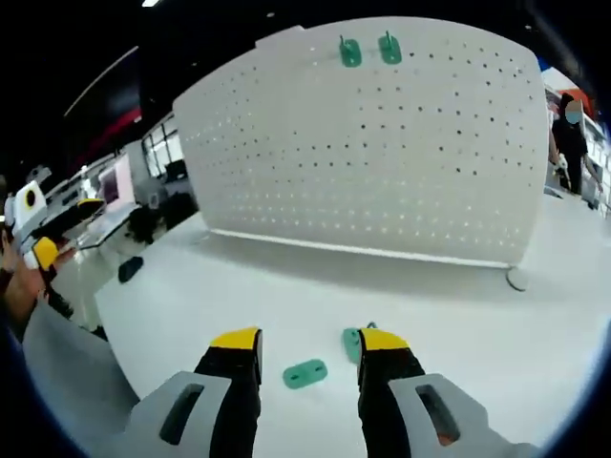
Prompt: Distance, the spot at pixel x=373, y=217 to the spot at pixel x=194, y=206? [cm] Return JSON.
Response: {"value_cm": 250.2}

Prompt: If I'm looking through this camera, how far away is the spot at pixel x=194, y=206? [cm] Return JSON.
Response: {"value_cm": 223.6}

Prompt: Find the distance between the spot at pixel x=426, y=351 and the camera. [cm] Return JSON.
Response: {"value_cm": 16.6}

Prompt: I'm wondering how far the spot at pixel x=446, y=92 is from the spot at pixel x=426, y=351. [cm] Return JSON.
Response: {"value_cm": 30.4}

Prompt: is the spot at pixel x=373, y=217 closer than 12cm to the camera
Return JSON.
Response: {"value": false}

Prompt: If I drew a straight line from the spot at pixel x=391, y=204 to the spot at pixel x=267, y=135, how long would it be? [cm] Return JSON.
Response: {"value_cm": 21.9}

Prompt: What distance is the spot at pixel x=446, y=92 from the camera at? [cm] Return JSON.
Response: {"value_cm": 15.5}

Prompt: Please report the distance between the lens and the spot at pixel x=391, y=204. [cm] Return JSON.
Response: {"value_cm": 27.1}

